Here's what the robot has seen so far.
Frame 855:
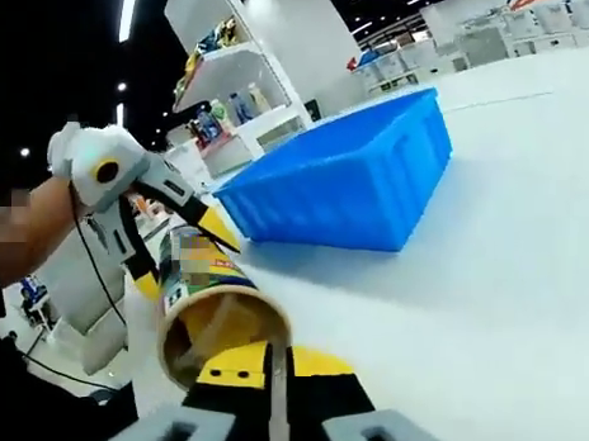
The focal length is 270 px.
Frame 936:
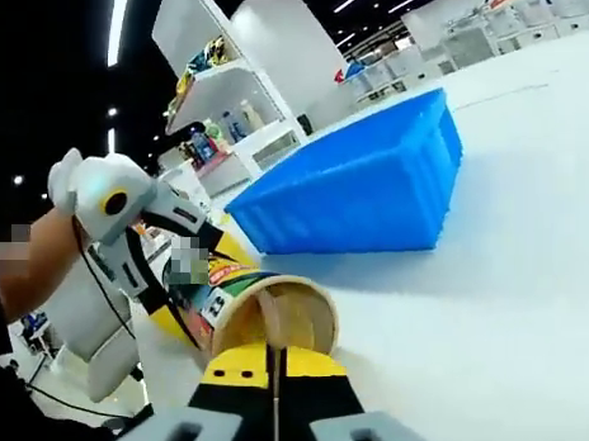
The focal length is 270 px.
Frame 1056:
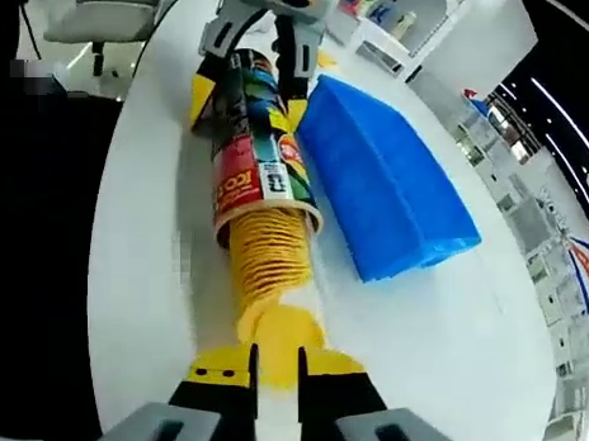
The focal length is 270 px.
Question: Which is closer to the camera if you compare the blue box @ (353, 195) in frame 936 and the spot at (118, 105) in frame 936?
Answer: blue box @ (353, 195) in frame 936

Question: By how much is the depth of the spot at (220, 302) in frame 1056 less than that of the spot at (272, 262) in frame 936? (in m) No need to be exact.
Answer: 0.13

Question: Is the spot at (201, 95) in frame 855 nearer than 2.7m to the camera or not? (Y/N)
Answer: Y

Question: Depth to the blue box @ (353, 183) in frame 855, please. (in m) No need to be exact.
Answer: 0.17

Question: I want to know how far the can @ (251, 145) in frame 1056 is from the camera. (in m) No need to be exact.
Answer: 0.16

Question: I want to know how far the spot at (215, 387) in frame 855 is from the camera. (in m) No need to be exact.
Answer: 0.07

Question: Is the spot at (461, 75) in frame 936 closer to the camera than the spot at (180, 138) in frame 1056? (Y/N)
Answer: N

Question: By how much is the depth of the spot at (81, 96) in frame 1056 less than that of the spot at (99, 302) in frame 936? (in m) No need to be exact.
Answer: 0.83

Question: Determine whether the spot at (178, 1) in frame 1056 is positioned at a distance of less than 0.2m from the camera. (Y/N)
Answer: N

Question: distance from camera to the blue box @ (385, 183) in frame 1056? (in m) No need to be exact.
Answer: 0.21

